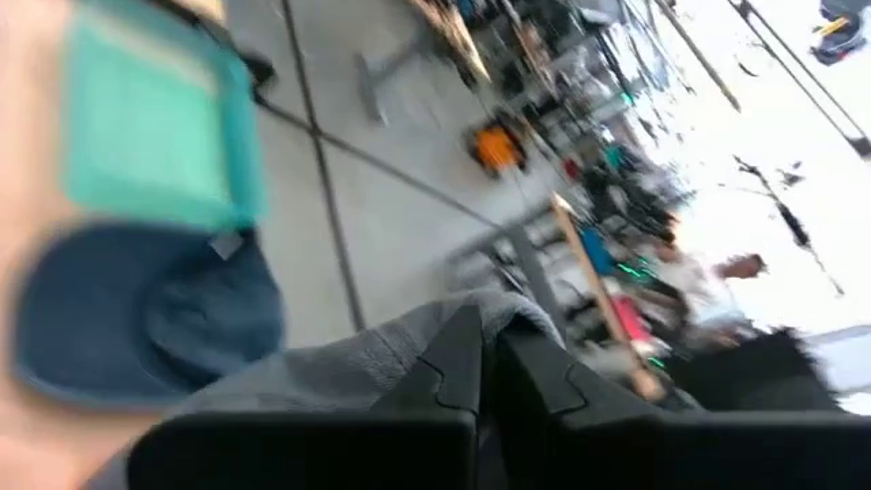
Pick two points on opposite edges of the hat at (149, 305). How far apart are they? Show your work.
Actual size ≈ 15.7 cm
Edges: (142, 408), (156, 226)
Size in the image = √((156 - 142)² + (408 - 226)²) = 183 px
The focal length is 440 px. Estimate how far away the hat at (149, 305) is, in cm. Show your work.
Distance from the camera = focal length × actual size / size in the image = 440 × 15.7 / 183 = 37.7 cm
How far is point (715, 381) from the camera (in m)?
2.318
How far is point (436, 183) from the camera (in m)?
3.373
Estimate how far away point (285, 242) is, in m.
1.816
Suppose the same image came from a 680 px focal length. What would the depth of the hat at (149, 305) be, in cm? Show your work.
Distance from the camera = focal length × actual size / size in the image = 680 × 15.7 / 183 = 58.3 cm
